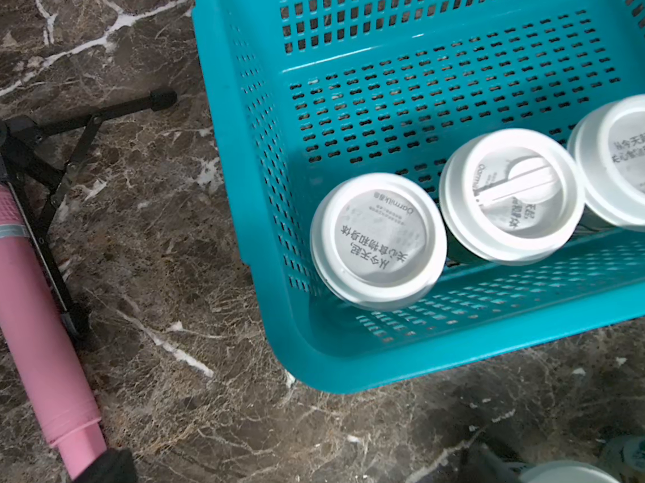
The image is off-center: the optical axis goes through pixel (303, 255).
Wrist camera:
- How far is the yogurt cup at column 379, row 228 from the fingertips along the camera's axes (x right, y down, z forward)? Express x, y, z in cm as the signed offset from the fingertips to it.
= 4.5, -6.2, 11.3
